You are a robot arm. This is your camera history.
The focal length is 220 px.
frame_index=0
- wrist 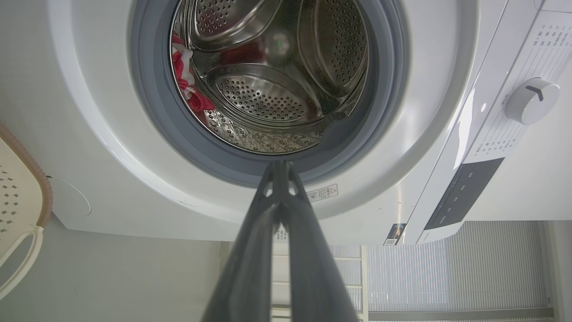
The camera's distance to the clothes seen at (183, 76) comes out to 450 millimetres.
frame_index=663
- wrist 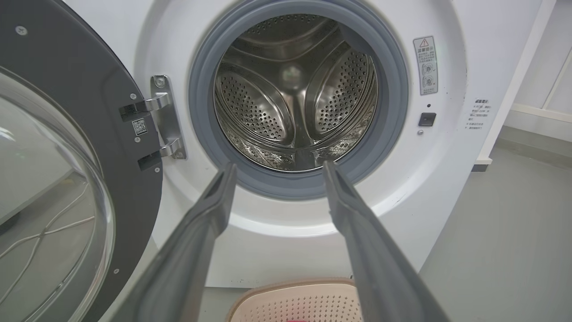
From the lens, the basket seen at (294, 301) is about 470 millimetres away.
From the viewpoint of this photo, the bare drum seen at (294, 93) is 720 millimetres away.
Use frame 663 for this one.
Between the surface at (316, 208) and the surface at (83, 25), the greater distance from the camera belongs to the surface at (316, 208).
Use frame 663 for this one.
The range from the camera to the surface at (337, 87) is 715 millimetres.
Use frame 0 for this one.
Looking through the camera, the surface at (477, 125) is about 287 millimetres away.
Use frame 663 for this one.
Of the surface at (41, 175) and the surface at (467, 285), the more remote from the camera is the surface at (467, 285).
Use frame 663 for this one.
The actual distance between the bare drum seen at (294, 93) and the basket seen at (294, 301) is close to 578 millimetres.
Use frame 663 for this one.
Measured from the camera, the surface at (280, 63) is 673 millimetres away.
